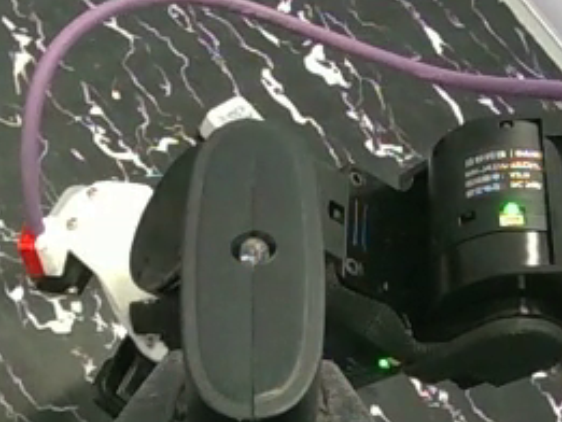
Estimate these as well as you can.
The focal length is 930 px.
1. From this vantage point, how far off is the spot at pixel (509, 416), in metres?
0.614
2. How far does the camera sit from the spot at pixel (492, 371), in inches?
12.4
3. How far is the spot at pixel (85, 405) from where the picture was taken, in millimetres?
504
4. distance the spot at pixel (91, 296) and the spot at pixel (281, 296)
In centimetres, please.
46.4
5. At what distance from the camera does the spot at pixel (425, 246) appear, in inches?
13.5
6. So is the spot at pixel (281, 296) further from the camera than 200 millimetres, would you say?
Nope
